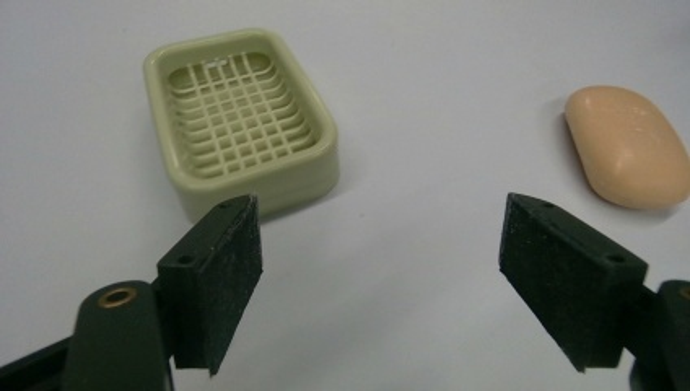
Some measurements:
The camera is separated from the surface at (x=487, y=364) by 5.7 inches.
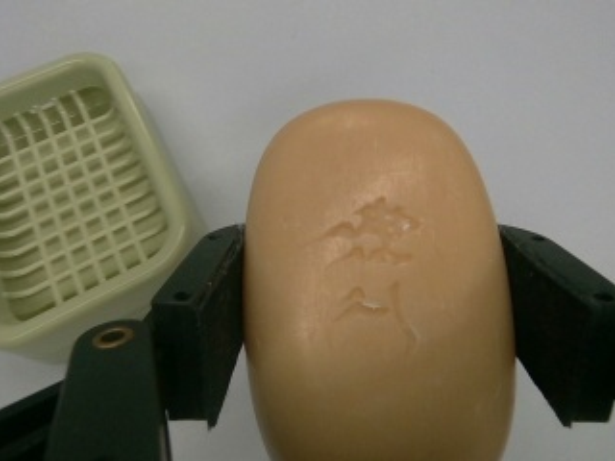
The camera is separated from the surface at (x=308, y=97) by 8.5 inches.
